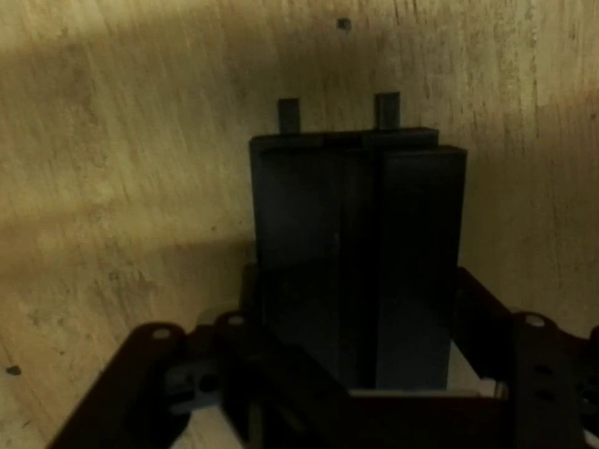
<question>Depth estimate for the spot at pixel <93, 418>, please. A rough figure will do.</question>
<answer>I'd estimate 0.08 metres.</answer>
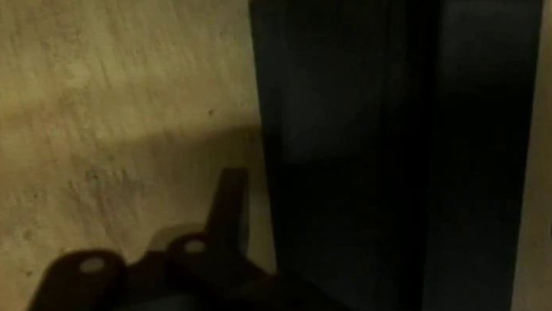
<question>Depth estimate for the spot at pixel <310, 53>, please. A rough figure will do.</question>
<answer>I'd estimate 0.16 metres.</answer>
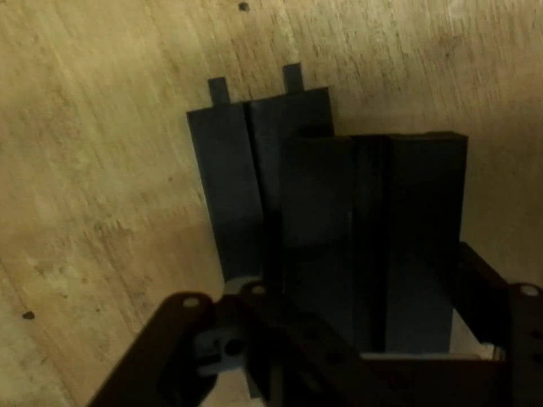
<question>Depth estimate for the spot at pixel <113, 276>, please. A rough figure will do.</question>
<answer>I'd estimate 0.23 metres.</answer>
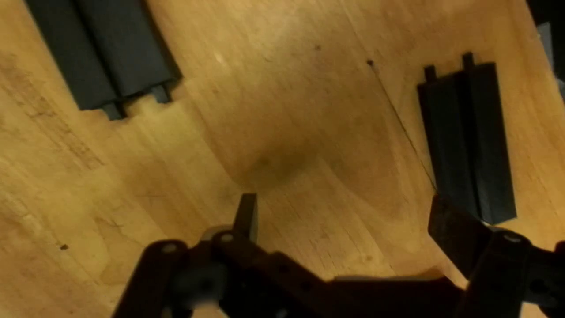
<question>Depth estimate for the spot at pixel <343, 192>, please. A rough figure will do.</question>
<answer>I'd estimate 0.30 metres.</answer>
